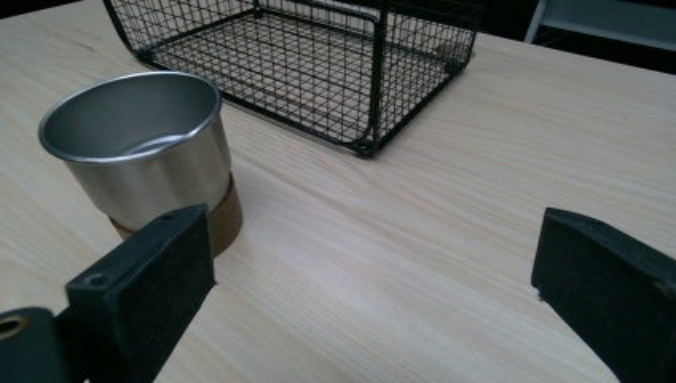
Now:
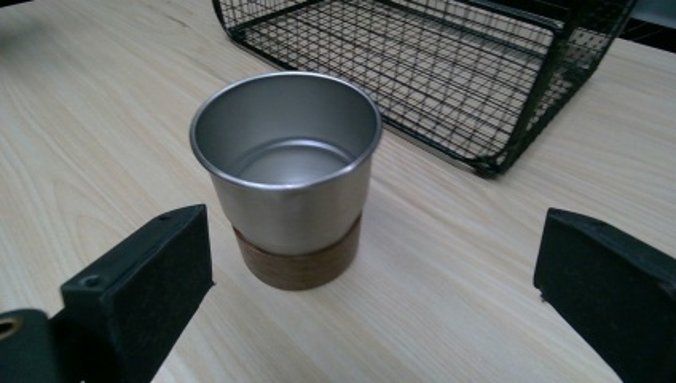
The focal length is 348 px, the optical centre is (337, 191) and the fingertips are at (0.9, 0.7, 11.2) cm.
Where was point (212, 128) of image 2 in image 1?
[74, 126]
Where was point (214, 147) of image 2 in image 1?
[78, 143]
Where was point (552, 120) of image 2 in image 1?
[428, 105]
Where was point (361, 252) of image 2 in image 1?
[244, 232]
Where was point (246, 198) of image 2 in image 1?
[109, 181]
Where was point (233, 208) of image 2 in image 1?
[102, 197]
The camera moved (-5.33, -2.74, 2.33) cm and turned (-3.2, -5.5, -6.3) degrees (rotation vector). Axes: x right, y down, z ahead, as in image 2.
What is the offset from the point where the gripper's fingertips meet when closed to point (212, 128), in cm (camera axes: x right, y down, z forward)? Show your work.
Same point in image 1: (74, 126)
Lens distortion: small
Corrected for the turn = (74, 126) rotated by (3.2, 5.5, 6.3) degrees = (129, 85)
Shift in x = 129 - 212 = -83 px
Pixels from centre = 129 - 337 = -208 px
Depth = (focal length × move right - pixels from centre × move ahead) / shift = (348 × (-5.33) - (-208) × 2.33) / (-83) = (-1854.84 - (-484.64)) / (-83) = -1370.2 / (-83) = 16.5 cm
Right of the camera = (x - centre x) × depth / focal length = (212 - 337) × 16.5 / 348 = -5.9 cm
Down from the camera = (y - centre y) × depth / focal length = (128 - 191) × 16.5 / 348 = -3.0 cm
From the fingertips = (right, down, depth) - fingertips = (-5.9, -3.0, 16.5) - (0.9, 0.7, 11.2) = (-6.8, -3.7, 5.3) cm
Between the fingers? no
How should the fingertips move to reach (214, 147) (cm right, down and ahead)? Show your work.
Same point in image 1: (78, 143)
Lens distortion: small
Corrected for the turn = (78, 143) rotated by (3.2, 5.5, 6.3) degrees = (131, 102)
Shift in x = 131 - 214 = -83 px
Pixels from centre = 131 - 337 = -206 px
Depth = (focal length × move right - pixels from centre × move ahead) / shift = (348 × (-5.33) - (-206) × 2.33) / (-83) = (-1854.84 - (-479.98)) / (-83) = -1374.86 / (-83) = 16.6 cm
Right of the camera = (x - centre x) × depth / focal length = (214 - 337) × 16.6 / 348 = -5.9 cm
Down from the camera = (y - centre y) × depth / focal length = (147 - 191) × 16.6 / 348 = -2.1 cm
From the fingertips = (right, down, depth) - fingertips = (-5.9, -2.1, 16.6) - (0.9, 0.7, 11.2) = (-6.8, -2.8, 5.4) cm
Between the fingers? no
